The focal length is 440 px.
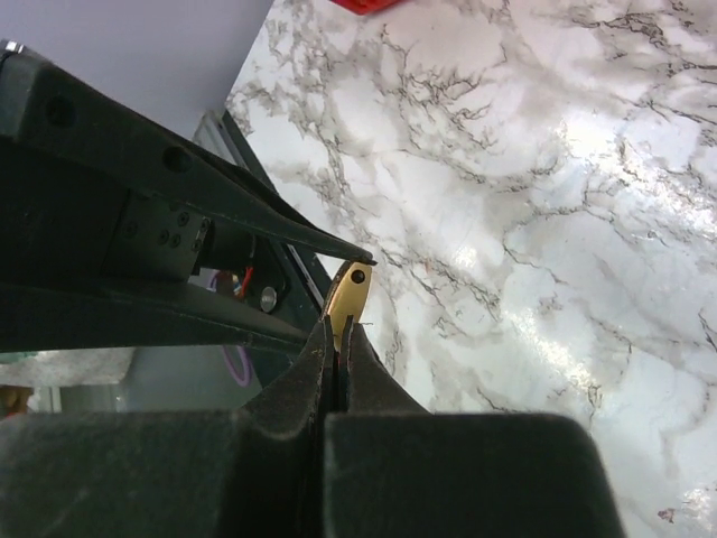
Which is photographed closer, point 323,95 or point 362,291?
point 362,291

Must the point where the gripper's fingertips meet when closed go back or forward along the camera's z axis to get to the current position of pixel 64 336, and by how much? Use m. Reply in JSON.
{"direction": "back", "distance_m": 0.020}

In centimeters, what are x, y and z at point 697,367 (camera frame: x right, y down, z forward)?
(18.1, 5.2, 23.5)

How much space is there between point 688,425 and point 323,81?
45.9 cm

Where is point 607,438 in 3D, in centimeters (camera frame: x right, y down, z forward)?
(14.7, 10.0, 26.0)

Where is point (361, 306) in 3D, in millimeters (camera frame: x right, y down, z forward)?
(0, 13, 167)

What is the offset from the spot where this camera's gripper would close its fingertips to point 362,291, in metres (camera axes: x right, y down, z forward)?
(0.006, -0.012, 0.017)

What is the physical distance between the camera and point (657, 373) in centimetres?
24.7

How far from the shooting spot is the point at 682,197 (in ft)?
0.81

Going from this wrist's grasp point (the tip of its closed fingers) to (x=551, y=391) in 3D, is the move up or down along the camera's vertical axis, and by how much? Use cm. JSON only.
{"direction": "down", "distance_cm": 5.9}

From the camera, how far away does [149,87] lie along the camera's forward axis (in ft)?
2.12

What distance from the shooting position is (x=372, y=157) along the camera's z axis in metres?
0.43

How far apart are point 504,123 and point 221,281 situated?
42.1cm

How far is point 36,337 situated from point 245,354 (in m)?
0.42

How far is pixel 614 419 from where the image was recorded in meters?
0.26

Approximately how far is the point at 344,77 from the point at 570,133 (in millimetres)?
267

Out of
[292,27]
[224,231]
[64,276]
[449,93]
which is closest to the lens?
[64,276]

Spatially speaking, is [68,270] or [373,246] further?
[373,246]

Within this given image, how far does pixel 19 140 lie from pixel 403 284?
0.30 meters

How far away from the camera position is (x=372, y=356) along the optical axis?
0.11m

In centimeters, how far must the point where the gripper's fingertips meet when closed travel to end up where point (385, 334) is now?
24.6

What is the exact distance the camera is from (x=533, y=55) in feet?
1.06

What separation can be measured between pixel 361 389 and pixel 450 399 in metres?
0.27

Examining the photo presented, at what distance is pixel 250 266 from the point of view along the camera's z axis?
0.54 meters

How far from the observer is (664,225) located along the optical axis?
25.3cm

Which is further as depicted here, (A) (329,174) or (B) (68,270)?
(A) (329,174)

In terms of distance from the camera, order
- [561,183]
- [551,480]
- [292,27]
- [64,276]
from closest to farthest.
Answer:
1. [551,480]
2. [64,276]
3. [561,183]
4. [292,27]
